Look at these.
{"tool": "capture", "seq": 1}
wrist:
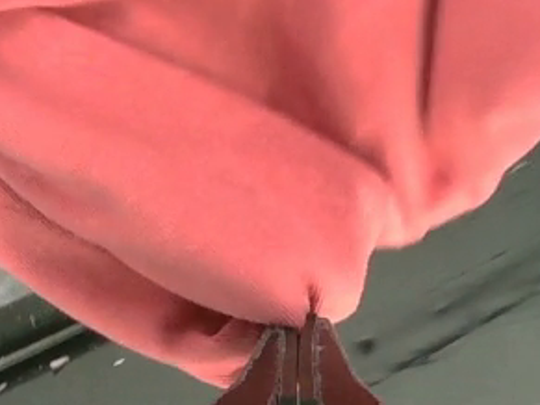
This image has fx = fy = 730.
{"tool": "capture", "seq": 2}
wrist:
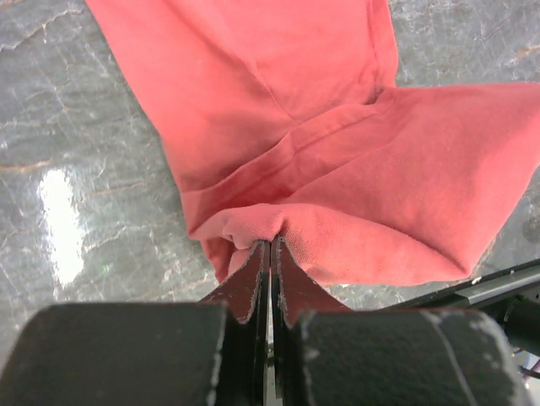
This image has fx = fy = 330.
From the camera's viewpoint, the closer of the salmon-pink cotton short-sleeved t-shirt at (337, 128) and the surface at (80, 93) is the surface at (80, 93).
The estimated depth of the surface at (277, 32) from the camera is 27.6 cm.
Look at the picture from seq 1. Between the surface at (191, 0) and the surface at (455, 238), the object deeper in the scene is the surface at (455, 238).
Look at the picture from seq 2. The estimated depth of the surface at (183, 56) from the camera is 24.8 cm.
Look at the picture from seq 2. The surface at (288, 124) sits 28.1 cm from the camera.
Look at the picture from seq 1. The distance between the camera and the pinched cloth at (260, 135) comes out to 18.8 cm.
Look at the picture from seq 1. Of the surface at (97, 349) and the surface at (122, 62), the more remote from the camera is the surface at (97, 349).
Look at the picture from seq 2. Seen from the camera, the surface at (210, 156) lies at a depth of 26.1 cm.
